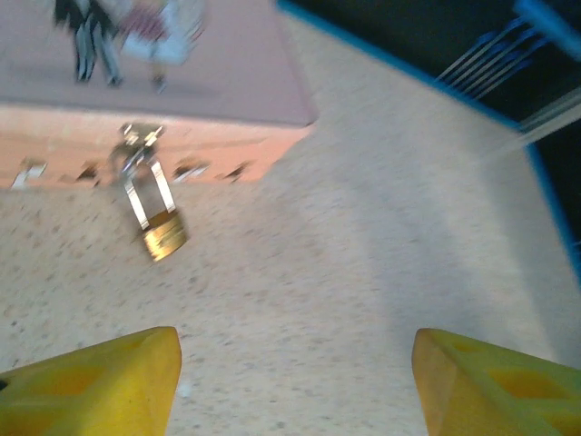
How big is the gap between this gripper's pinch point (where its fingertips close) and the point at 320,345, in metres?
0.206

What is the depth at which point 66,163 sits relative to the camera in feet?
0.672

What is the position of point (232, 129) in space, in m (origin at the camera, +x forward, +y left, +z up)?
(0.219, 0.036, 0.055)

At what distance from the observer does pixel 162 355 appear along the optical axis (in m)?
0.083

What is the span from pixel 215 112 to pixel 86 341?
0.156 meters

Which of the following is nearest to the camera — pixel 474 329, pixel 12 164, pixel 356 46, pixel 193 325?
pixel 12 164

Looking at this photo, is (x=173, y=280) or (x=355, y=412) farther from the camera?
(x=355, y=412)

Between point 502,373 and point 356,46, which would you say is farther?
point 356,46

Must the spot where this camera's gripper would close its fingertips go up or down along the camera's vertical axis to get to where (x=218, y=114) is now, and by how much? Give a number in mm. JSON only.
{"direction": "up", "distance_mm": 96}

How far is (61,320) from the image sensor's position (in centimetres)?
20.3

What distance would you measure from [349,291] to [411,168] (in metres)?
0.210

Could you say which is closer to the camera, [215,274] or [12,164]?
[12,164]

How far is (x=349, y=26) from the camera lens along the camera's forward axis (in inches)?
20.48

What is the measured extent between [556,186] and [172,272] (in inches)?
30.32

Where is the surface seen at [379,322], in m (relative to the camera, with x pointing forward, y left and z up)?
(0.326, -0.082, -0.097)

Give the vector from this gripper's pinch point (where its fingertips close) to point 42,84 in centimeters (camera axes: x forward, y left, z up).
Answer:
(7.1, 11.8, 9.7)

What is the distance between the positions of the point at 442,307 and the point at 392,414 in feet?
0.441

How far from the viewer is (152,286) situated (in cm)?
23.6

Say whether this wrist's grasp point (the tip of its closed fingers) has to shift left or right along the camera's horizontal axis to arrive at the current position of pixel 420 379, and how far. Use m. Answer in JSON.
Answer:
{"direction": "right", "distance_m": 0.032}

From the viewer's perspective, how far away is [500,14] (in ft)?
1.701

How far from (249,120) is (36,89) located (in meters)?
0.110

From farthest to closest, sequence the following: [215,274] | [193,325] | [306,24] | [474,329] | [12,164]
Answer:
[306,24] > [474,329] > [215,274] > [193,325] > [12,164]

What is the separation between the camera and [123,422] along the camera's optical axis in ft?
0.214

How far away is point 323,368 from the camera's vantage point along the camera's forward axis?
27.9cm

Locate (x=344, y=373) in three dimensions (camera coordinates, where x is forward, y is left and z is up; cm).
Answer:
(28.7, -4.4, -12.7)

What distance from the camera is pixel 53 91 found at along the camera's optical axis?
6.50 inches

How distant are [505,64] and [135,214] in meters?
0.652
